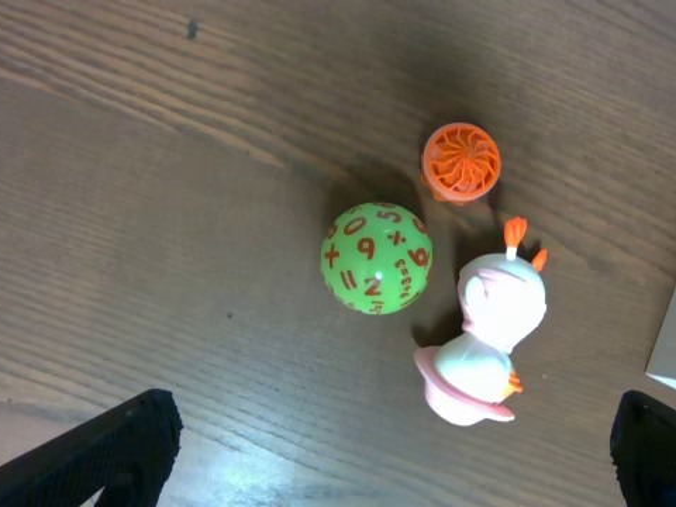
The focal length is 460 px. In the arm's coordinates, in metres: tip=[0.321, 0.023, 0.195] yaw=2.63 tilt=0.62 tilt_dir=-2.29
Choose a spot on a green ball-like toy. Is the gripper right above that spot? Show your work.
Green ball-like toy: pixel (376, 245)
Going straight down, the gripper lands at: (339, 352)
Offset right in the image ≈ 0.015 m
Offset up in the image ≈ 0.060 m
Image right, in the arm's axes = (cos(yaw), sin(yaw)) = (cos(2.63), sin(2.63)) = (-0.872, 0.490)
Image up, in the arm's axes = (-sin(yaw), cos(yaw)) = (-0.490, -0.872)
Move = offset right × image right + offset up × image up = 0.015 × (-0.872, 0.490) + 0.060 × (-0.490, -0.872) = (-0.042, -0.045) m
Goal = tip + move = (0.321, 0.023) + (-0.042, -0.045) = (0.279, -0.022) m
Length of the move = √((-0.042)² + (-0.045)²) = 0.062 m
Lined up (within 0.02 m)? 0.062 ≥ 0.02, so no
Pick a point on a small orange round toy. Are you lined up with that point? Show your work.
Small orange round toy: pixel (461, 155)
Going straight down, the gripper lands at: (339, 352)
Offset right in the image ≈ 0.075 m
Offset up in the image ≈ 0.127 m
Image right, in the arm's axes = (cos(yaw), sin(yaw)) = (cos(2.63), sin(2.63)) = (-0.872, 0.490)
Image up, in the arm's axes = (-sin(yaw), cos(yaw)) = (-0.490, -0.872)
Move = offset right × image right + offset up × image up = 0.075 × (-0.872, 0.490) + 0.127 × (-0.490, -0.872) = (-0.128, -0.074) m
Goal = tip + move = (0.321, 0.023) + (-0.128, -0.074) = (0.193, -0.051) m
Length of the move = √((-0.128)² + (-0.074)²) = 0.148 m
Lined up (within 0.02 m)? 0.148 ≥ 0.02, so no
